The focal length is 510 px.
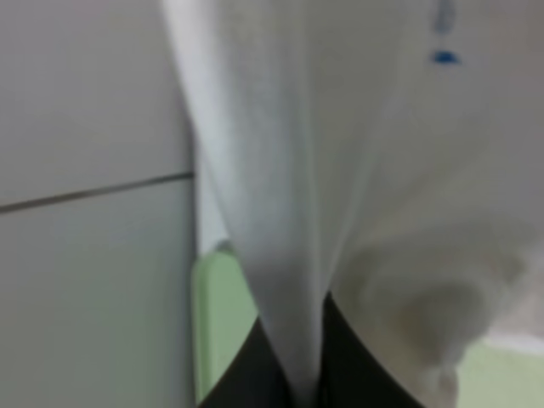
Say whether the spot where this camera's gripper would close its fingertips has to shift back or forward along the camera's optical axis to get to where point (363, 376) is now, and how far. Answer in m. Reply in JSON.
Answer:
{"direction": "back", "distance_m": 0.038}

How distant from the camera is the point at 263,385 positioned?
0.084 metres

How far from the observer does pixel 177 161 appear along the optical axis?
0.408m

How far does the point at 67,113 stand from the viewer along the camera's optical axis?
13.12 inches

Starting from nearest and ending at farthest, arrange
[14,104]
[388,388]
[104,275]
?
[388,388], [14,104], [104,275]

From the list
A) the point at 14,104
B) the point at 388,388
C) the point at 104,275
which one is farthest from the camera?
the point at 104,275

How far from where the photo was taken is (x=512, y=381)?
27.0 centimetres

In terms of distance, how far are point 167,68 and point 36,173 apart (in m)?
0.125

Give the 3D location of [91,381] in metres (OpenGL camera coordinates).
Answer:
(-0.141, -0.132, -0.396)

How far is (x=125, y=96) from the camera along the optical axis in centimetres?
36.2

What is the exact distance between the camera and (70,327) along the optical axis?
1.218 feet

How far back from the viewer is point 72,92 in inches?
13.10

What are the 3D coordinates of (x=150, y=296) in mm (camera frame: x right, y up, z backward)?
(-103, -73, -424)

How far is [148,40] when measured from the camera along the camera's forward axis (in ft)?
1.212

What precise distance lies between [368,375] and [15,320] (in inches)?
12.39

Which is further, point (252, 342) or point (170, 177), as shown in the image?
point (170, 177)

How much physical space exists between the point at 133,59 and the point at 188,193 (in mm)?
116

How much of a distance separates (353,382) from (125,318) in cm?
35.5

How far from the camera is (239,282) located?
0.412m

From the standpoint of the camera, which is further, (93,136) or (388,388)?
(93,136)

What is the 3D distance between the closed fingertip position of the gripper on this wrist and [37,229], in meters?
0.265

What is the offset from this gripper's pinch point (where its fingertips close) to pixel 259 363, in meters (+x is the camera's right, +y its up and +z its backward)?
(-0.006, 0.003, 0.033)

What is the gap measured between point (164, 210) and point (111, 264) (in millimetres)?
59

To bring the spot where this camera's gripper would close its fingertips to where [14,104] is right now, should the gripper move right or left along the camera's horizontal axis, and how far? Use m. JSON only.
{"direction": "left", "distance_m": 0.158}

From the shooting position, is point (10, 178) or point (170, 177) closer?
point (10, 178)

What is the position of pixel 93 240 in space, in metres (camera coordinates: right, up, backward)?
(-0.131, -0.024, -0.370)

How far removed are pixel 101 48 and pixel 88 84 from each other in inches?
0.99
